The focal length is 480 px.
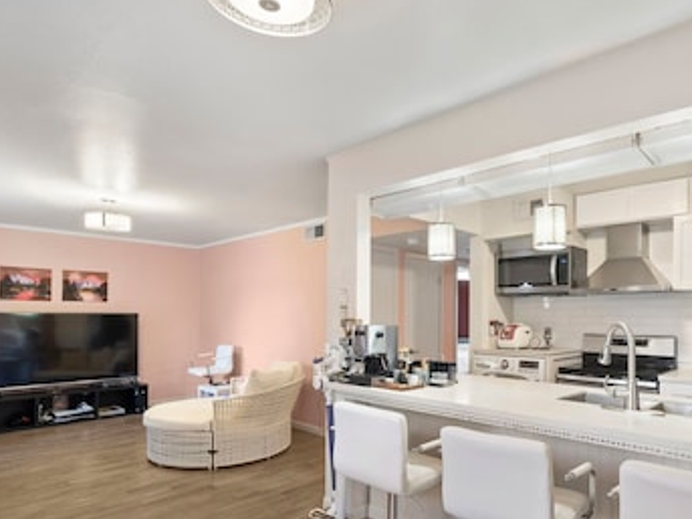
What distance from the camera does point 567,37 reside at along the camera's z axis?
6.49 feet

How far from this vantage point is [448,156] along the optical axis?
2.74 metres

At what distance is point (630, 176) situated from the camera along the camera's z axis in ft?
13.2

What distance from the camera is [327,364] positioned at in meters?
3.13

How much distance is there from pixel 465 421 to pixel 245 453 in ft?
9.23

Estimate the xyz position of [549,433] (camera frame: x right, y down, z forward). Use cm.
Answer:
(85, 72, 180)

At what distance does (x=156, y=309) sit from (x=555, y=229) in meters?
6.30

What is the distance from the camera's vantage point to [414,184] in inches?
121

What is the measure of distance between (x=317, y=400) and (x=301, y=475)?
1.59 m

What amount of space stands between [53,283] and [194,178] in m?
3.68

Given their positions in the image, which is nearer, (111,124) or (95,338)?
(111,124)

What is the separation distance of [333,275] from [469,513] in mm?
2018

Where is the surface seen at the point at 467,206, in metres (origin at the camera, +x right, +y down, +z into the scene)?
(1.30, -0.52, 4.91)

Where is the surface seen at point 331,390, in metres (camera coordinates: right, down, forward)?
(-0.07, 0.84, 2.98)

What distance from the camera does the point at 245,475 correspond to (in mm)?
4103

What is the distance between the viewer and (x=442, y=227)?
11.0 ft

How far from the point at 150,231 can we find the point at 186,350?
6.36 ft

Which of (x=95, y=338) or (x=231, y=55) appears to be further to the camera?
(x=95, y=338)

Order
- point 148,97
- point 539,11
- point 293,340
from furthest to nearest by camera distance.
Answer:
point 293,340, point 148,97, point 539,11

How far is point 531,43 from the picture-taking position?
6.71ft

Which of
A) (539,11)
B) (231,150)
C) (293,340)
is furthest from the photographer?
(293,340)

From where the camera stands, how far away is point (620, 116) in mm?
1997

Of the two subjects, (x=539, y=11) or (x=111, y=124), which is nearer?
(x=539, y=11)
